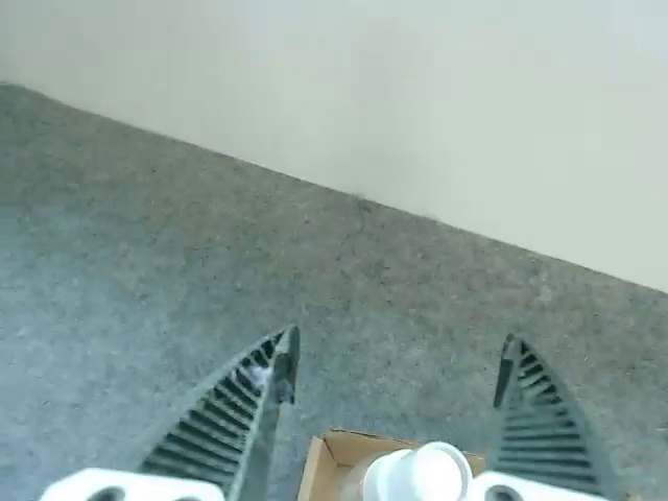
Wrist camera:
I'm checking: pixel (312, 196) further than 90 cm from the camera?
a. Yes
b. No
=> b. No
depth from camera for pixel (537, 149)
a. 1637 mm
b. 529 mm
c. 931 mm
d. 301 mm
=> d. 301 mm
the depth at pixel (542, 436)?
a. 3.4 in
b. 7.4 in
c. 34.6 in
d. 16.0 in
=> a. 3.4 in
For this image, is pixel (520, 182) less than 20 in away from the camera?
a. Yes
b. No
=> a. Yes
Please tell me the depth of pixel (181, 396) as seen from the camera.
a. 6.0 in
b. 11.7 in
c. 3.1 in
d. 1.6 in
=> b. 11.7 in
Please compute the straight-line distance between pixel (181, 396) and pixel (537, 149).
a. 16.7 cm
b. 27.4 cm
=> b. 27.4 cm
